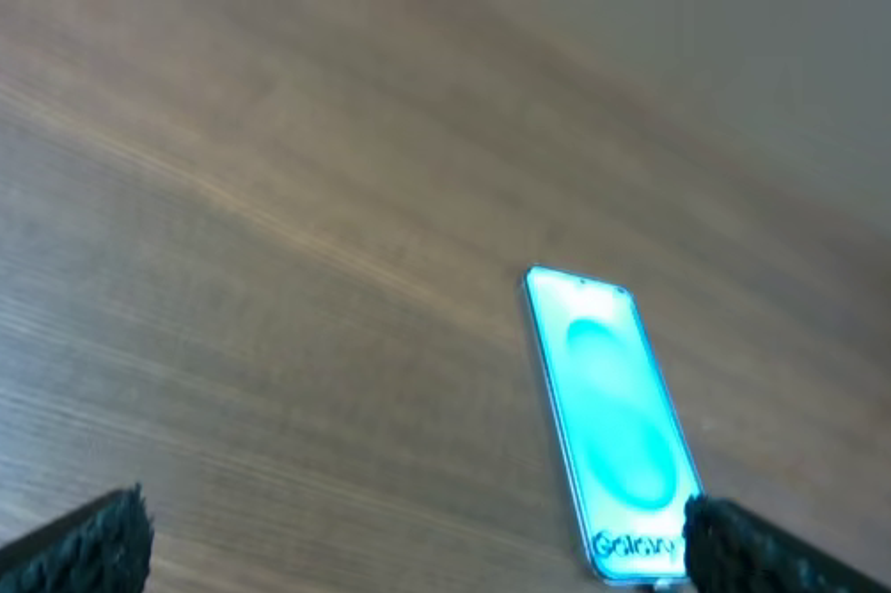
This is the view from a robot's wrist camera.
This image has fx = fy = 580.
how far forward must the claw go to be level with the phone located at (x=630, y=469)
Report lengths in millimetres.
Still 119 mm.

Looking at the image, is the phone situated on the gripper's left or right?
Right for the phone.

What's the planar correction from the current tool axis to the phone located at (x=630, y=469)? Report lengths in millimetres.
It's 85 mm right and 90 mm down in the gripper's frame.

